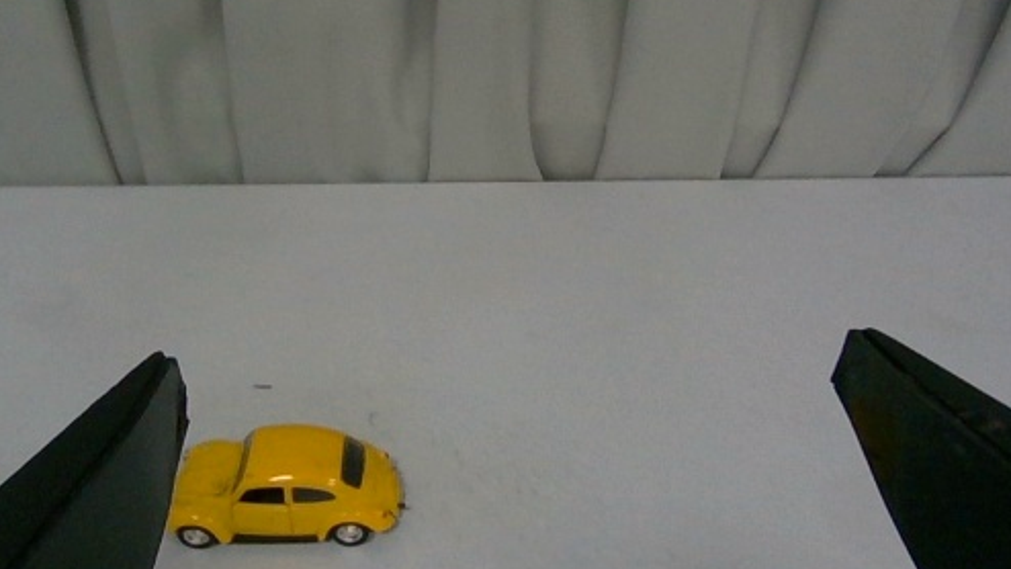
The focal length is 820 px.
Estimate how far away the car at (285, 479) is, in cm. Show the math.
True size ~ 4.7 cm
Endpoints: (285, 424), (286, 539)
Apparent size = sqrt((286 - 285)**2 + (539 - 424)**2) = 115 px
Depth = focal length * true size / apparent size = 820 * 4.7 / 115 = 33.5 cm
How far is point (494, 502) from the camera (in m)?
0.387
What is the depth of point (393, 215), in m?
0.596
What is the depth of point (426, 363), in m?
0.468
